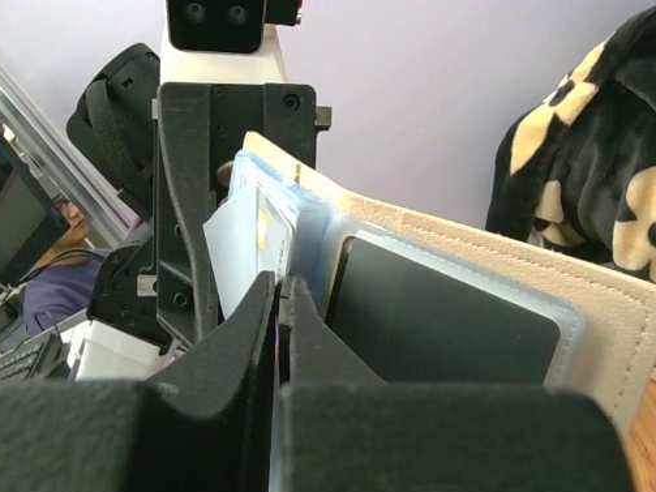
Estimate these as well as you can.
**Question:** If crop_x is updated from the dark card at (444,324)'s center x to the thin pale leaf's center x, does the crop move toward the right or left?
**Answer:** left

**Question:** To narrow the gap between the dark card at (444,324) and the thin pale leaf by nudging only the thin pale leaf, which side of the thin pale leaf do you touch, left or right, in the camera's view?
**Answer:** left

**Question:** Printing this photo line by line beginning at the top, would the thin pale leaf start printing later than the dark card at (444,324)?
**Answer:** no

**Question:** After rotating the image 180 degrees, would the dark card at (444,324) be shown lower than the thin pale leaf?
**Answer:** no

